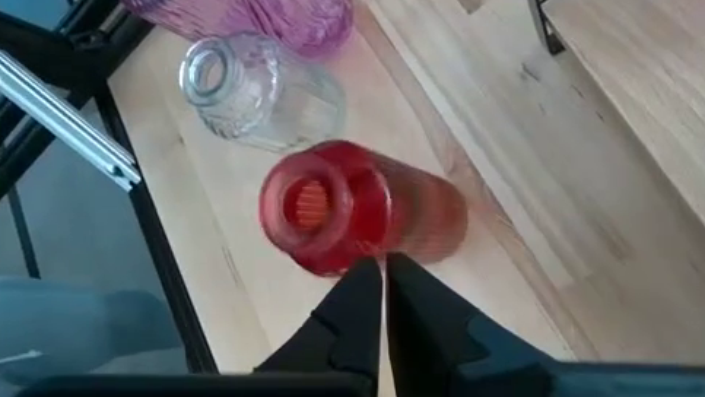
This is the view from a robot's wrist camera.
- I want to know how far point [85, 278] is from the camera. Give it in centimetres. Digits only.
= 171.5
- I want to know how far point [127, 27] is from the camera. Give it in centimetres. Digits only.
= 39.0
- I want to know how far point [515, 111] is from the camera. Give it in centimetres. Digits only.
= 25.8
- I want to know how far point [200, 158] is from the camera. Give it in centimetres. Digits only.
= 36.2
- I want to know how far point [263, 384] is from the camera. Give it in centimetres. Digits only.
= 3.5
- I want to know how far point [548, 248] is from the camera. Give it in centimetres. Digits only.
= 24.6
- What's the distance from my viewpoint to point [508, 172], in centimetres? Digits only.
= 25.8
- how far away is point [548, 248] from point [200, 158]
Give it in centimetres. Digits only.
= 25.2
